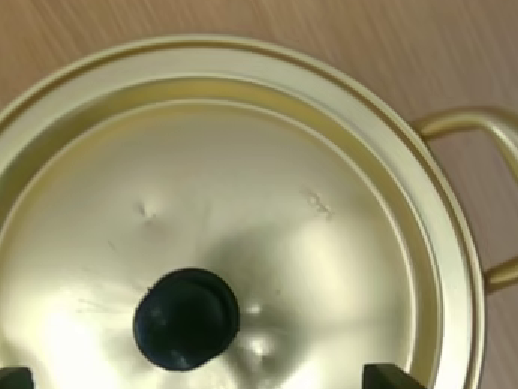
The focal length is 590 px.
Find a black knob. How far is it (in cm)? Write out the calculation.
Location: (186, 316)
Opposite edges: (149, 358), (224, 282)
Size in the image = √((224 - 149)² + (358 - 282)²) = 107 px
True size ≈ 2.9 cm
Distance = focal length · true size / size in the image = 590 · 2.9 / 107 = 16.0 cm
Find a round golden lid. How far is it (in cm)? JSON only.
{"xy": [196, 229], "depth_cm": 18.0}
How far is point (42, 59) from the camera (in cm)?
24.4
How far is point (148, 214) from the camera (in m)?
0.18
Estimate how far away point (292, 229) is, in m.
0.18
